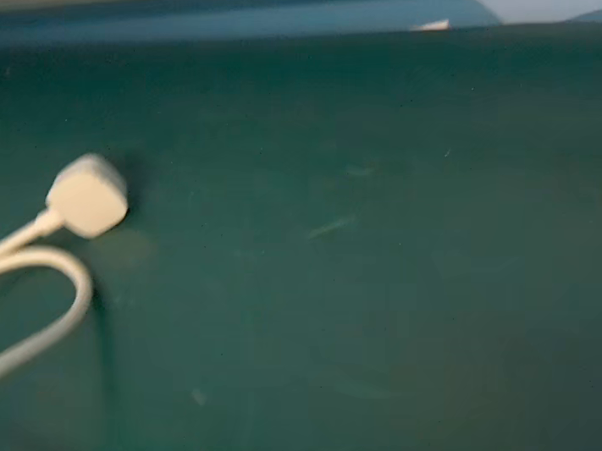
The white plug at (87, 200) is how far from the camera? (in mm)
About 300 millimetres.
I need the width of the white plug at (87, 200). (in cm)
About 4.0 centimetres.
